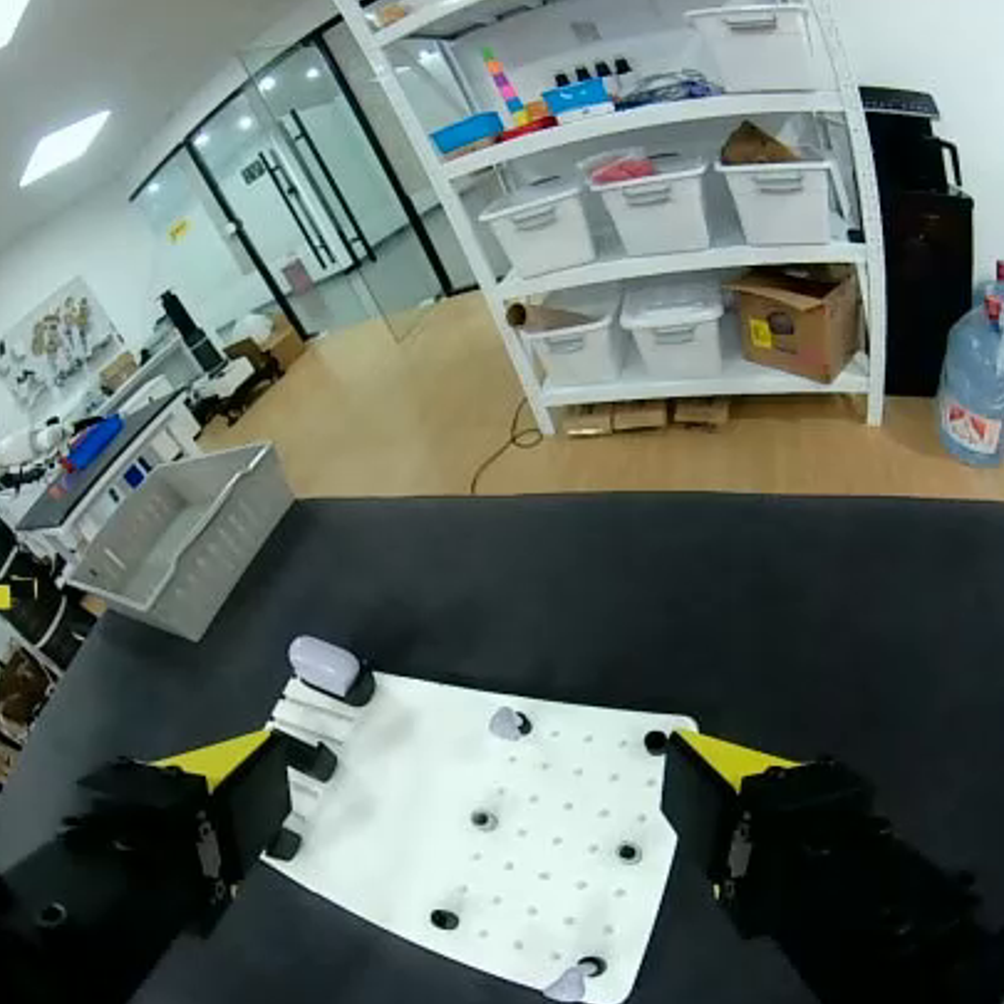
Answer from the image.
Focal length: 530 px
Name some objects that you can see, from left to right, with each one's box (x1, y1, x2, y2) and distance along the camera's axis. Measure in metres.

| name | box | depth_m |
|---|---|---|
| gray plastic bin | [69, 444, 293, 642] | 0.666 |
| brown cardboard box | [223, 320, 305, 372] | 3.574 |
| white storage bin | [478, 178, 595, 278] | 1.232 |
| white metal shelf | [496, 223, 865, 300] | 1.083 |
| white storage bin | [521, 288, 627, 387] | 1.545 |
| white metal shelf | [540, 315, 870, 407] | 1.391 |
| white storage bin | [592, 156, 709, 255] | 1.071 |
| brown cardboard box | [612, 399, 669, 431] | 1.635 |
| white storage bin | [620, 280, 724, 379] | 1.347 |
| white storage bin | [719, 161, 835, 245] | 0.920 |
| brown cardboard box | [729, 265, 860, 384] | 1.152 |

